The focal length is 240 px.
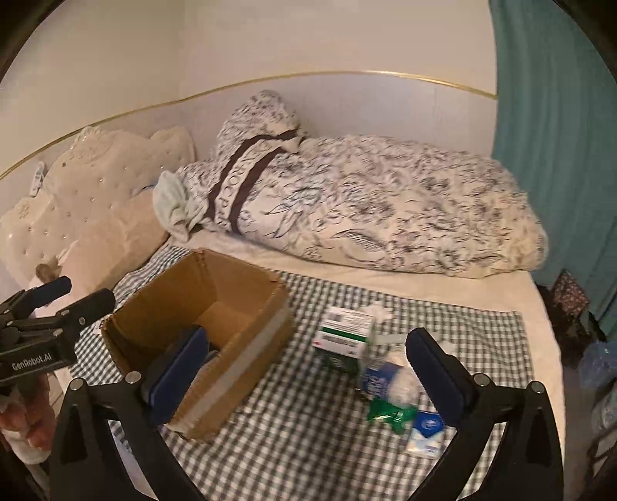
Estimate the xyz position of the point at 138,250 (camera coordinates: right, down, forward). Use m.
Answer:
(-0.557, -0.028, 0.636)

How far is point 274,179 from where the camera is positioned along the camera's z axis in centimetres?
62.3

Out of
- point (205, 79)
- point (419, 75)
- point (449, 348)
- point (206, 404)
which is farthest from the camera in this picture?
point (205, 79)

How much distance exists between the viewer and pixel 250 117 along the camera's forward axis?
83.3 cm

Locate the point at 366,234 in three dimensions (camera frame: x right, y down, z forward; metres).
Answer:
(0.143, -0.060, 0.565)

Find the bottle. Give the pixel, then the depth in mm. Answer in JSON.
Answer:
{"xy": [385, 379], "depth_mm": 302}

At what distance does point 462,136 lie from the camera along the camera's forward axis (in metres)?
0.880

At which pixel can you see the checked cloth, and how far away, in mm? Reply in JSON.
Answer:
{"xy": [308, 431], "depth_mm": 295}

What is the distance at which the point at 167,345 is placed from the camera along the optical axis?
42.0 centimetres

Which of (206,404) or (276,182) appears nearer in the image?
(206,404)

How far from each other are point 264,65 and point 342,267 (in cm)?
128.0

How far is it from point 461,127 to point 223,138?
111.0 cm

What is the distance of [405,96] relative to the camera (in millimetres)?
893

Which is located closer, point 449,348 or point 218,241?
point 449,348

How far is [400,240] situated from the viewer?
551 mm

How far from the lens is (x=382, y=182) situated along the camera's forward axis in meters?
0.666

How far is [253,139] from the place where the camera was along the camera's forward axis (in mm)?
685

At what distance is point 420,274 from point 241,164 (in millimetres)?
585

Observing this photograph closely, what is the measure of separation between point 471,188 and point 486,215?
0.104 meters
